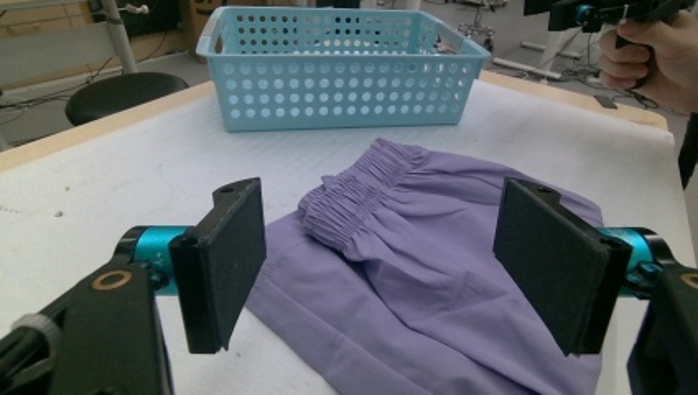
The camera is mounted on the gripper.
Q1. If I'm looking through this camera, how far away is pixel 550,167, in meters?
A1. around 0.369 m

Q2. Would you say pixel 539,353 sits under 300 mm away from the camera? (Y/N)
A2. Y

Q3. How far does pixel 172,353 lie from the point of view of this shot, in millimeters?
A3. around 186 mm

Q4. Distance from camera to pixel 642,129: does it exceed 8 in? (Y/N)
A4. Y

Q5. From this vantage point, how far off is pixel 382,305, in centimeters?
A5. around 20.1 cm

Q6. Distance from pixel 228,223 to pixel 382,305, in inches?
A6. around 5.5 in

